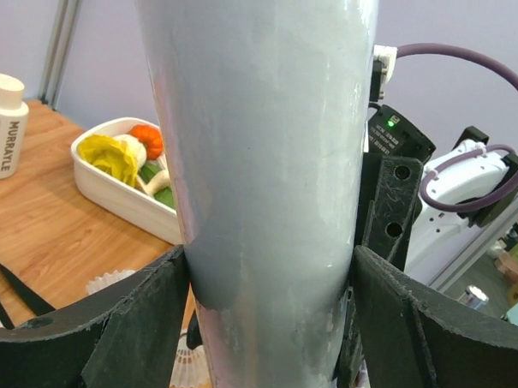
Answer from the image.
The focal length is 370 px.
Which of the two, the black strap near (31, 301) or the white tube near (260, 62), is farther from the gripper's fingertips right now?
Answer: black strap
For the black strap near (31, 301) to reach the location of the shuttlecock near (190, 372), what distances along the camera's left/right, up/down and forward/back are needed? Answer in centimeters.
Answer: right: 19 / down: 10 / forward: 3
